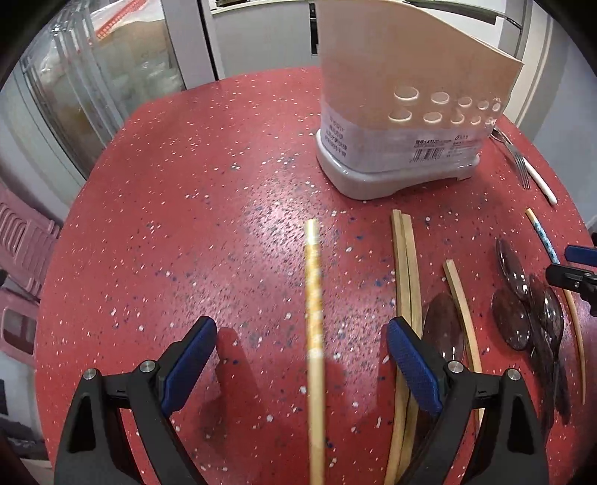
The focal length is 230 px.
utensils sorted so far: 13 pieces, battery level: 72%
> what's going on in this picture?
a gripper is held over a red speckled table with chopsticks, dark spoons, a fork and a beige plastic holder on it.
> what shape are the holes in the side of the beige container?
they're rounded ovals.
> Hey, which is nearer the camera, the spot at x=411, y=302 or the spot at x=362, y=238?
spot at x=411, y=302
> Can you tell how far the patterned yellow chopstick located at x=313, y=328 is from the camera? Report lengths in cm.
12
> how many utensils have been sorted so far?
13 pieces
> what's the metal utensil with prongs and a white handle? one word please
fork
